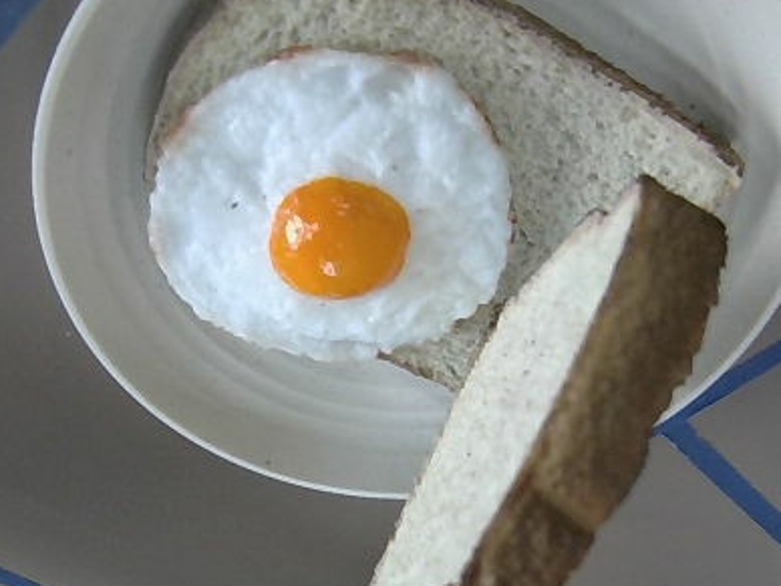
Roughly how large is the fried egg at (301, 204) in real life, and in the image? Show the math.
Actual size ~ 8.9 cm
Endpoints: (149, 204), (508, 204)
Apparent size = 508 - 149 = 359 px
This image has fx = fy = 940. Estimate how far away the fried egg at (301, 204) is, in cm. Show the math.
Distance from the camera = focal length * actual size / apparent size = 940 * 8.9 / 359 = 23.3 cm
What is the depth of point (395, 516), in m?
0.361
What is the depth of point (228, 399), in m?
0.290
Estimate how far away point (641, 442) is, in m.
0.131
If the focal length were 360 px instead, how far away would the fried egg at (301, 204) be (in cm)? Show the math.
Distance from the camera = focal length * actual size / apparent size = 360 * 8.9 / 359 = 8.9 cm
